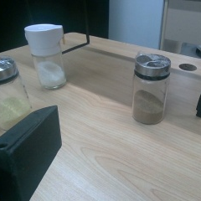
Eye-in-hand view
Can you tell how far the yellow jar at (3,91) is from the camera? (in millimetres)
285 millimetres
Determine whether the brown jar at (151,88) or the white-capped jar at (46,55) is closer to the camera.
the brown jar
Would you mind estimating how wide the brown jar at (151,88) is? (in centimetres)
5.8 centimetres
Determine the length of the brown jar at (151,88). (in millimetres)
126 millimetres
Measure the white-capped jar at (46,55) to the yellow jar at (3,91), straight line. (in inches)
5.7 inches
